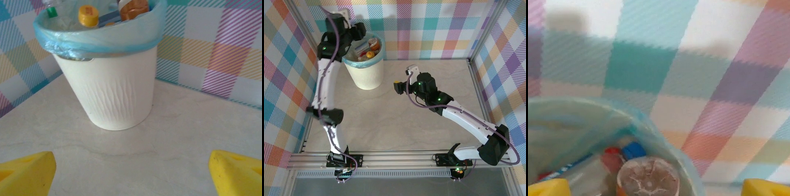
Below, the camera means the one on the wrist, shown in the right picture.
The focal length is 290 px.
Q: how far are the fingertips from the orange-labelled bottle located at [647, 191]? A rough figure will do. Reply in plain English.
roughly 18 cm
